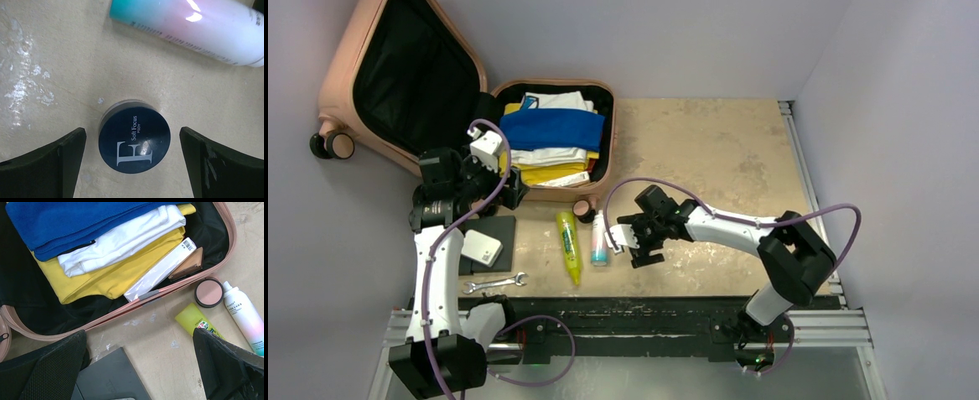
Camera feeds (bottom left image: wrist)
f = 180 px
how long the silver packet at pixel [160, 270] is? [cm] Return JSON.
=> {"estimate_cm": 16.2}
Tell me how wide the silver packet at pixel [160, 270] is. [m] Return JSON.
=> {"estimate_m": 0.030}
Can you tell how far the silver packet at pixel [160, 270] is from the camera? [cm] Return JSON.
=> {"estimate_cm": 32.8}
